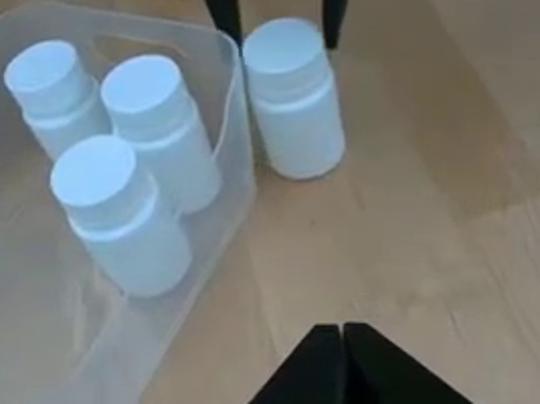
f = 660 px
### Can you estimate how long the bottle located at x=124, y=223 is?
~0.075 meters

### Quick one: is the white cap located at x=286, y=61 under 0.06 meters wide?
Yep

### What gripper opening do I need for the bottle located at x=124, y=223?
~0.036 meters

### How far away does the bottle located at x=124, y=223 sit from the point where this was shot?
~0.257 meters

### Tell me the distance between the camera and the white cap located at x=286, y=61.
~0.283 meters

